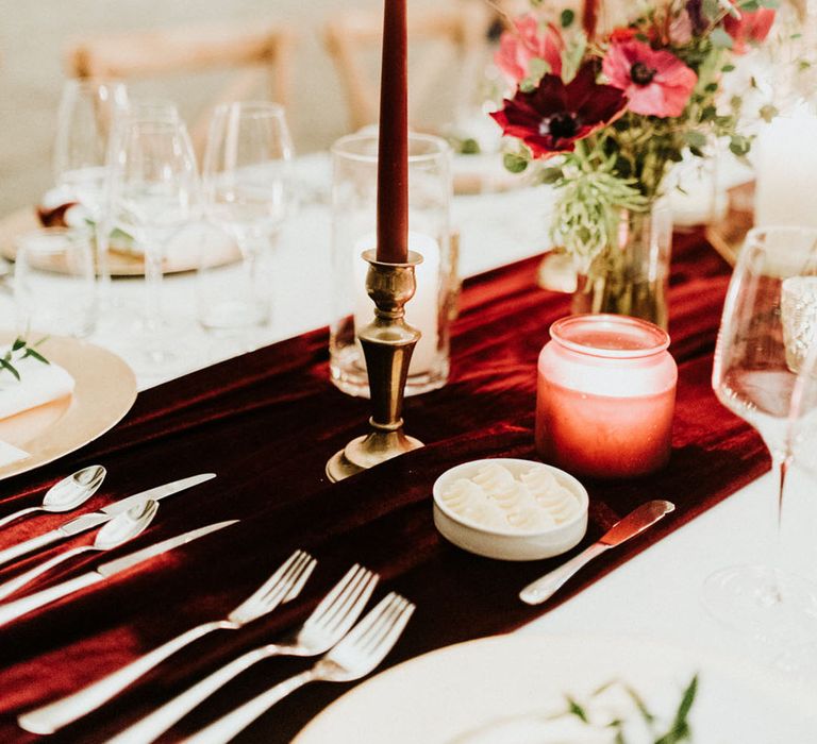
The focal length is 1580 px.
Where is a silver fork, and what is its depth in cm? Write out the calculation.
Location: (145, 663)
Endpoints: (26, 729), (315, 563)
Size in the image = √((315 - 26)² + (729 - 563)²) = 333 px
Actual size ≈ 16.8 cm
Depth = focal length · actual size / size in the image = 1580 · 16.8 / 333 = 79.7 cm
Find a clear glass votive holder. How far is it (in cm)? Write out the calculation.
Location: (420, 240)
Endpoints: (376, 134), (405, 393)
Size in the image = √((405 - 376)² + (393 - 134)²) = 261 px
Actual size ≈ 18.4 cm
Depth = focal length · actual size / size in the image = 1580 · 18.4 / 261 = 111.4 cm
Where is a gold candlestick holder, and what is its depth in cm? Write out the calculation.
Location: (384, 368)
Endpoints: (367, 468), (410, 251)
Size in the image = √((410 - 367)² + (468 - 251)²) = 221 px
Actual size ≈ 13.4 cm
Depth = focal length · actual size / size in the image = 1580 · 13.4 / 221 = 95.8 cm
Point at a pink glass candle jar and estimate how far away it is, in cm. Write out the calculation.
Location: (606, 395)
Endpoints: (604, 476), (606, 315)
Size in the image = √((606 - 604)² + (476 - 315)²) = 161 px
Actual size ≈ 9.9 cm
Depth = focal length · actual size / size in the image = 1580 · 9.9 / 161 = 97.2 cm
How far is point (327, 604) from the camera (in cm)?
84.1
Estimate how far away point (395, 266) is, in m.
0.927
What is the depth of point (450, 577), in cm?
87.0
